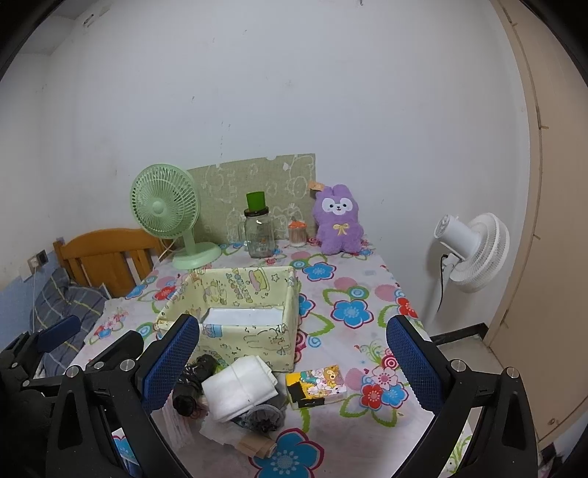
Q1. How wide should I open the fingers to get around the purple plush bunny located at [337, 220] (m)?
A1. It's about 0.125m across.

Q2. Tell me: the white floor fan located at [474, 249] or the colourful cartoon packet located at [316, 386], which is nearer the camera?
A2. I'd say the colourful cartoon packet.

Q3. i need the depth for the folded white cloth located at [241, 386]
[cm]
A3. I'd say 22.7cm.

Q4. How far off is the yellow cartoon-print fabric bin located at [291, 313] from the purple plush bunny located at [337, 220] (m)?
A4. Approximately 0.393m.

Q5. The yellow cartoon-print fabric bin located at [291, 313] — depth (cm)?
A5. Depth: 29.6cm.

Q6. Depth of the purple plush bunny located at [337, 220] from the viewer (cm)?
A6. Depth: 62.6cm.

